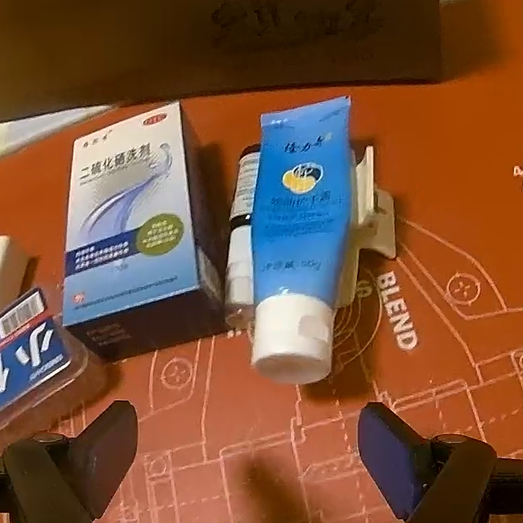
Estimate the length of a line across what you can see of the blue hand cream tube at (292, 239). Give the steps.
Real size ≈ 3.8 cm
Edge pixels: (251, 238), (346, 241)
Size in the image = √((346 − 251)² + (241 − 238)²) = 95 px
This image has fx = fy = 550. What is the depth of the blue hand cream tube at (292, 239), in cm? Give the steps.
Distance from the camera = focal length × real size / size in the image = 550 × 3.8 / 95 = 22.0 cm
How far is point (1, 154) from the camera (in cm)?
37.1
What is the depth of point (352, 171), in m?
0.231
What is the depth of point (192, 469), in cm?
22.3
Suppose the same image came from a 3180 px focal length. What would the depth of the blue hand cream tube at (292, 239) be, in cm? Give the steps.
Distance from the camera = focal length × real size / size in the image = 3180 × 3.8 / 95 = 127.2 cm
